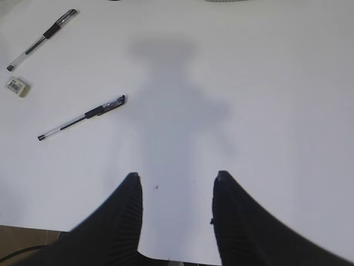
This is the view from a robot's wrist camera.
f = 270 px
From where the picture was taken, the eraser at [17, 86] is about 0.445 metres away.
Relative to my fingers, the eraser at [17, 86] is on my left.
